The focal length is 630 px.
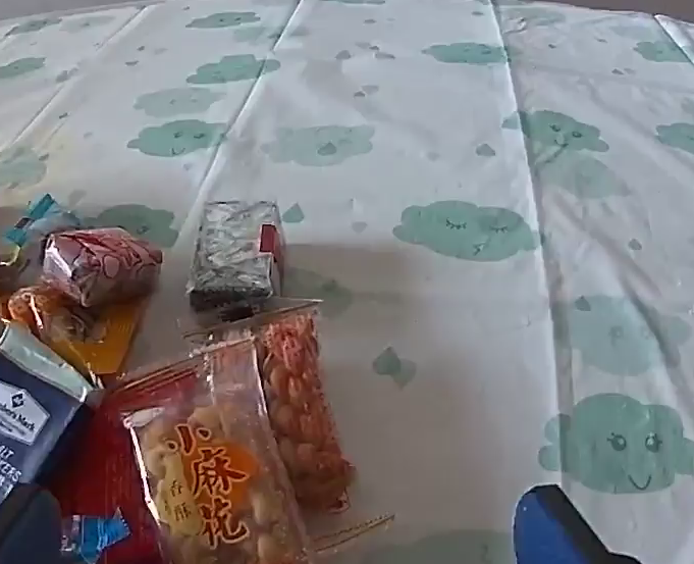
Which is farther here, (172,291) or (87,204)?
(87,204)

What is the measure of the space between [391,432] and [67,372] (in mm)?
120

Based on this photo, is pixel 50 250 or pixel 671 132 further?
pixel 671 132

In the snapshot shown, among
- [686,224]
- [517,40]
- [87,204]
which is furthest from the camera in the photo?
[517,40]

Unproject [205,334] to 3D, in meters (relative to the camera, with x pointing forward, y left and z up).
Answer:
(0.264, 0.061, -0.022)

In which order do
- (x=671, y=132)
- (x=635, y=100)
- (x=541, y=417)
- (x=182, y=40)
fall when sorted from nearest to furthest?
(x=541, y=417)
(x=671, y=132)
(x=635, y=100)
(x=182, y=40)

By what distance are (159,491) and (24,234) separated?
6.06 inches

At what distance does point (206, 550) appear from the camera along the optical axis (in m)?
0.17

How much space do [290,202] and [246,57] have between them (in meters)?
0.20

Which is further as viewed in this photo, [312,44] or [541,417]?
[312,44]

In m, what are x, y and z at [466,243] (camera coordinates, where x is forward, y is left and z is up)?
(0.301, -0.058, 0.019)

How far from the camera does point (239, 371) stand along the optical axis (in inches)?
8.22

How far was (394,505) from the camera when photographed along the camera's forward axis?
0.675 feet

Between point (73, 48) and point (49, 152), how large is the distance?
202mm

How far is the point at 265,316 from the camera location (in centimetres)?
24.3

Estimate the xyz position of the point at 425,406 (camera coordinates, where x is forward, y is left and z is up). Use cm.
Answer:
(23.5, -3.0, -4.7)

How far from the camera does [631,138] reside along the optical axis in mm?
367

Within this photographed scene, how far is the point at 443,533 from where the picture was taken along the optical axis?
19.7 cm

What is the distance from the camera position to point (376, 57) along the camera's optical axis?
17.89 inches

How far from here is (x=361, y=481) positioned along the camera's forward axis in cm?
21.3

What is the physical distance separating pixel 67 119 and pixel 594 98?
0.38 m

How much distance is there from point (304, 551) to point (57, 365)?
0.11 meters

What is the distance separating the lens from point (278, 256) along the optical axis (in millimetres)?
274
